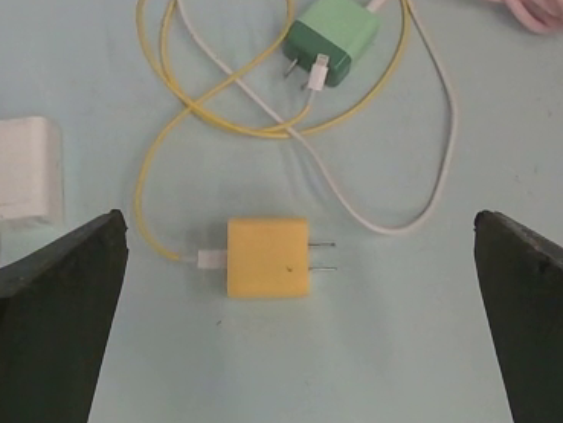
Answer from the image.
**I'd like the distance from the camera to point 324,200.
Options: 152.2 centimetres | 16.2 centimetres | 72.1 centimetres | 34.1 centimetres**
34.1 centimetres

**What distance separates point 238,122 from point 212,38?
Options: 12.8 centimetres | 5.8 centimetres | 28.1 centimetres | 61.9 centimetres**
5.8 centimetres

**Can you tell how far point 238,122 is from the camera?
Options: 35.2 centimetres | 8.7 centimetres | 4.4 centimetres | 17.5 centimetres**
35.2 centimetres

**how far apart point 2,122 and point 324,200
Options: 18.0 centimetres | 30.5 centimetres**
18.0 centimetres

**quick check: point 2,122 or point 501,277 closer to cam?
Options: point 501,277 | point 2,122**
point 501,277

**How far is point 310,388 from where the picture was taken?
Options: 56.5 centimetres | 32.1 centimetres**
32.1 centimetres

